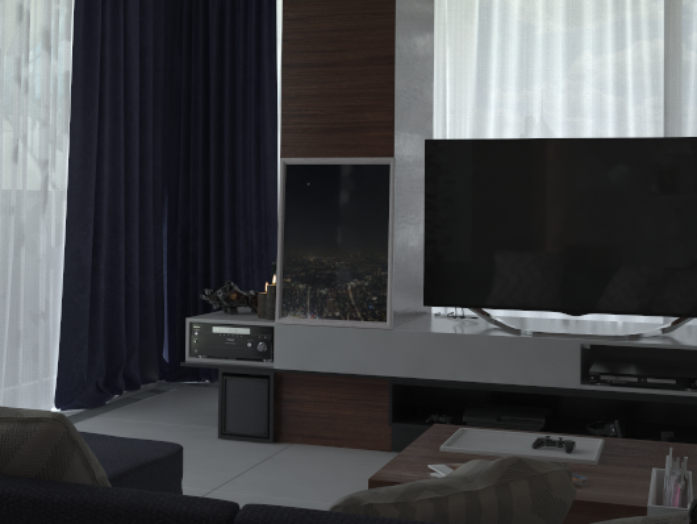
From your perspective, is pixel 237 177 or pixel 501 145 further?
pixel 237 177

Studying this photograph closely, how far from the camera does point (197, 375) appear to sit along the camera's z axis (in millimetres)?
6636

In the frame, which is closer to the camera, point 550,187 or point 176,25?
point 550,187

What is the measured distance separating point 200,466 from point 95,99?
210 centimetres

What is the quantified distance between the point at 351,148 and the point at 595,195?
99cm

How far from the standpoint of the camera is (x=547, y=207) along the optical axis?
15.8 feet

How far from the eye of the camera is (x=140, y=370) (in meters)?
6.44

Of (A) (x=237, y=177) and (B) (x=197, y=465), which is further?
(A) (x=237, y=177)

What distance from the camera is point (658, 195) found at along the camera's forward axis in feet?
15.4

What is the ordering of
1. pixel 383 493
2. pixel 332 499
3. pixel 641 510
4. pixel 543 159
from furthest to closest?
pixel 543 159 → pixel 332 499 → pixel 641 510 → pixel 383 493

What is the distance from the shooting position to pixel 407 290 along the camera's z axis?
5091mm

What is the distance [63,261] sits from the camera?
5.51 metres

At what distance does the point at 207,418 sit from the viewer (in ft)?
18.1

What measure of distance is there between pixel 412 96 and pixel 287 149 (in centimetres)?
62

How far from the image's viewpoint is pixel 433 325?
500 centimetres

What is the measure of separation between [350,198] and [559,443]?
186 cm

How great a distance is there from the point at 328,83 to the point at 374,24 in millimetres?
312

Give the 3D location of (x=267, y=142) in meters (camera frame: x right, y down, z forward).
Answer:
(-0.45, -0.66, 6.44)

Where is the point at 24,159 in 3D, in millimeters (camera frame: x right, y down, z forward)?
(-1463, -457, 5128)

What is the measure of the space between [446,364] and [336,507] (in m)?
3.25

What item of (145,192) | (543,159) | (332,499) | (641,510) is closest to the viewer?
(641,510)

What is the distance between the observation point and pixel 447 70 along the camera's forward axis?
626cm

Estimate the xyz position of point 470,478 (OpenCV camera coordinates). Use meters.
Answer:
(0.16, 0.29, 1.64)
